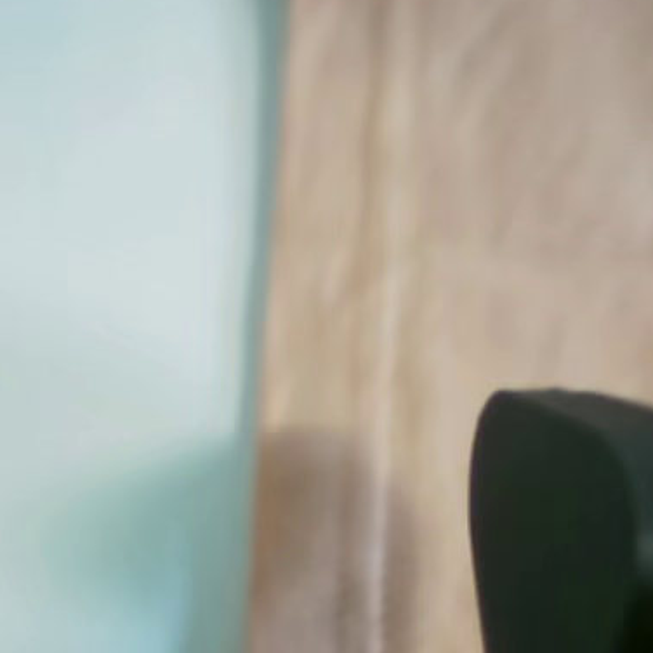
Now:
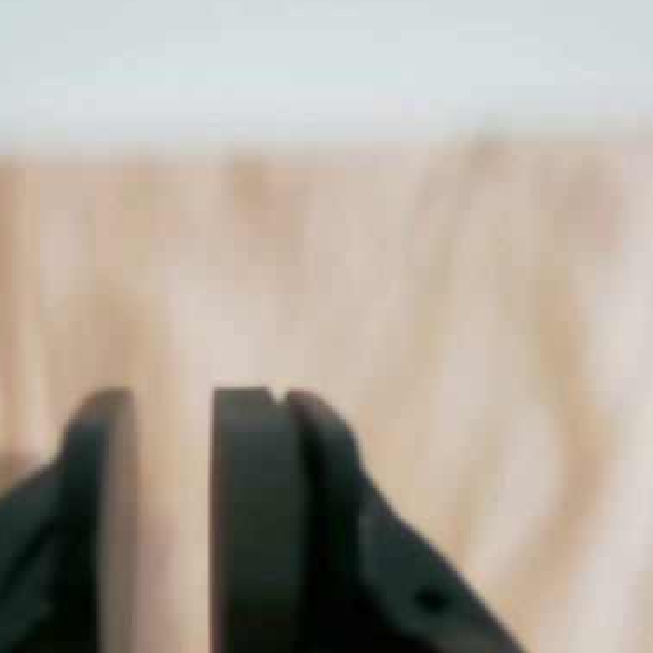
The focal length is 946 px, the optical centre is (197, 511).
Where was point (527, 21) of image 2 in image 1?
out of view
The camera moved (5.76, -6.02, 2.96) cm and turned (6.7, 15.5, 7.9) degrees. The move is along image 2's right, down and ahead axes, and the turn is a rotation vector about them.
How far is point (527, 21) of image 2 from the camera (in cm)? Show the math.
Same point in image 1: out of view, so can't triangulate
Estimated depth: about 16.1 cm
